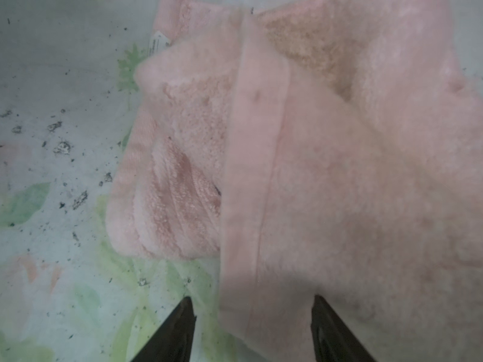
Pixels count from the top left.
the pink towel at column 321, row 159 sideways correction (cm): 2 right
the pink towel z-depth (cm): 6
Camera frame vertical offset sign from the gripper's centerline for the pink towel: up
